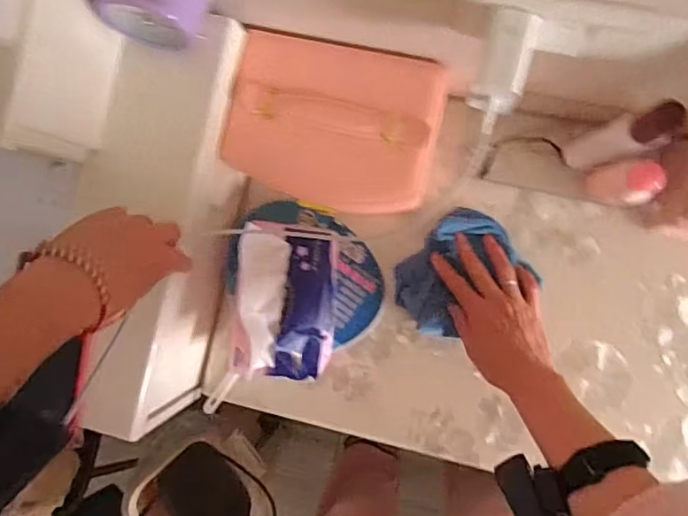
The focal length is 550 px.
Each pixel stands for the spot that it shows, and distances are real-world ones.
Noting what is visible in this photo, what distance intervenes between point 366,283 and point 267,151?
0.186m

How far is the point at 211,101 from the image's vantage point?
19.93 inches

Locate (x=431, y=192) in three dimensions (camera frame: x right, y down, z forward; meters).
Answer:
(0.100, -0.076, 0.617)

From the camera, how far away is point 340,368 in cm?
63.1

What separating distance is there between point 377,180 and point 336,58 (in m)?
0.123

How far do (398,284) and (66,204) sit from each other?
34.6 centimetres

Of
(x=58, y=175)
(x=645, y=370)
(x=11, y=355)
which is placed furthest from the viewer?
(x=645, y=370)

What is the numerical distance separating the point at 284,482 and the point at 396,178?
913mm

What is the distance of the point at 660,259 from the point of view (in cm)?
58.2

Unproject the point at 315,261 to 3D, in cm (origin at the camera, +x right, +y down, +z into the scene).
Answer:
(-2.8, 0.2, 56.5)

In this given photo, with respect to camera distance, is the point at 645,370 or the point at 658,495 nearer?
the point at 658,495

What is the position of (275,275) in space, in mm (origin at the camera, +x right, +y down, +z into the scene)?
(-68, 16, 556)

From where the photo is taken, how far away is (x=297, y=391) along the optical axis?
2.088 feet

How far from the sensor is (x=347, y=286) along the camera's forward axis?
2.043ft

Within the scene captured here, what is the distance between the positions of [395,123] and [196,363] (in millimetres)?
353

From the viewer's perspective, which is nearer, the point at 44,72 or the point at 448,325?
the point at 44,72

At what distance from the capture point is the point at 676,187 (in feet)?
1.773

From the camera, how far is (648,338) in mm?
593

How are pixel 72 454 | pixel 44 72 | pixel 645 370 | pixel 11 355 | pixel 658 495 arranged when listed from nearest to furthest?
pixel 11 355 < pixel 658 495 < pixel 44 72 < pixel 645 370 < pixel 72 454

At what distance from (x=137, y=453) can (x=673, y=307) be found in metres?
0.940

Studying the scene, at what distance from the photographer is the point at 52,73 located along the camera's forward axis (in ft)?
1.444

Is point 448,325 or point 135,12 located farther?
point 448,325

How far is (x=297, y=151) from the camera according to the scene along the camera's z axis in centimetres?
54.1
